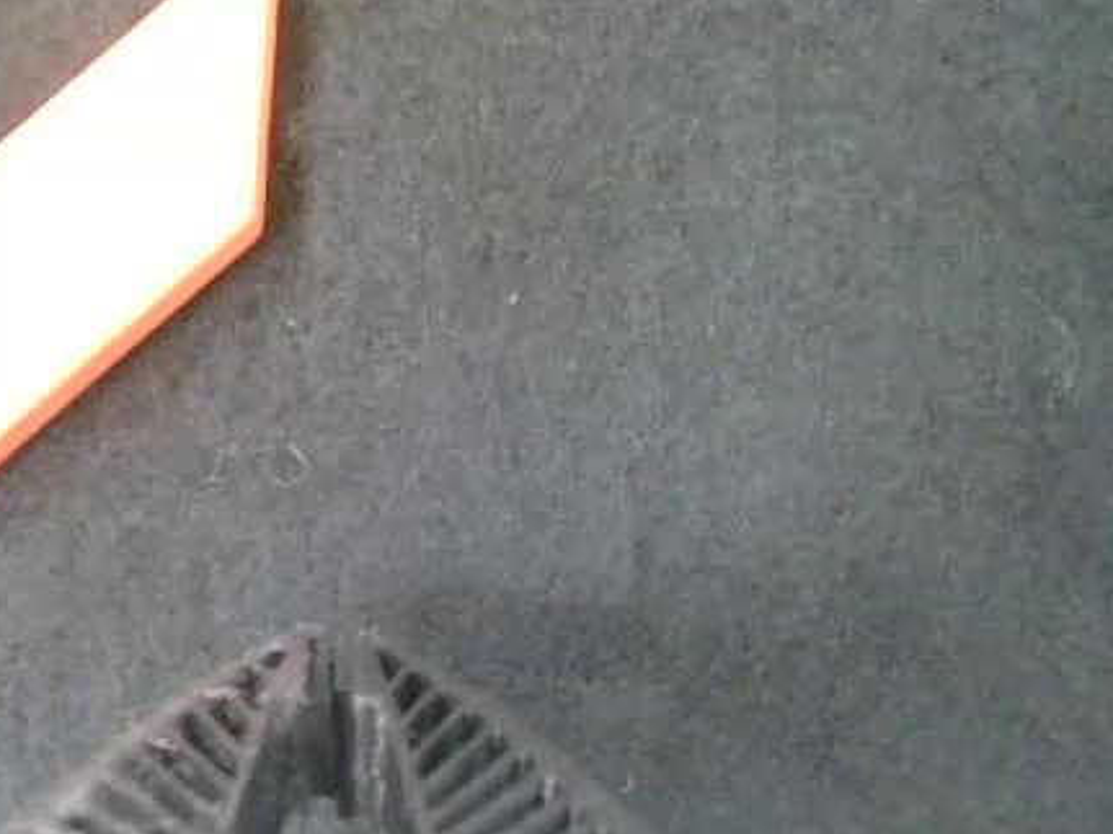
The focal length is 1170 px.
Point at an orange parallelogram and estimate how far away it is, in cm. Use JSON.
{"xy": [104, 202], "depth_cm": 13.3}
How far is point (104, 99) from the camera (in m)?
0.14
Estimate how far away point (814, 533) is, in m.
0.14
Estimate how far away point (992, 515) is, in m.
0.14
